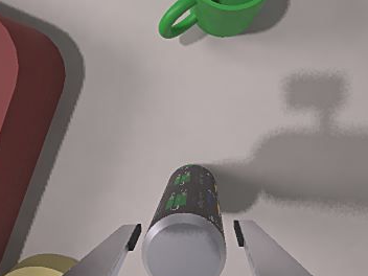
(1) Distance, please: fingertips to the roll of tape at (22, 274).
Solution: 9.8 inches
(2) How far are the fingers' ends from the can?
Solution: 0.7 inches
